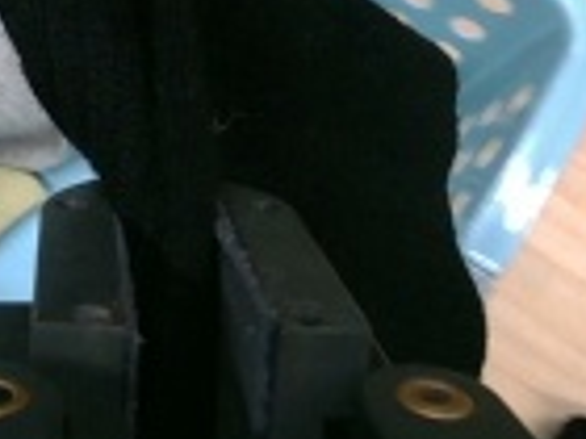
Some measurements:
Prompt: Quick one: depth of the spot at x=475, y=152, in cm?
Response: 23.2 centimeters

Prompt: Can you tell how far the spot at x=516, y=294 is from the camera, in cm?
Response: 29.0 centimeters

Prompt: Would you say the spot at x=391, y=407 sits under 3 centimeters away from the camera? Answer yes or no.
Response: no

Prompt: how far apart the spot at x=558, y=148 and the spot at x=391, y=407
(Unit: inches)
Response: 5.7 inches

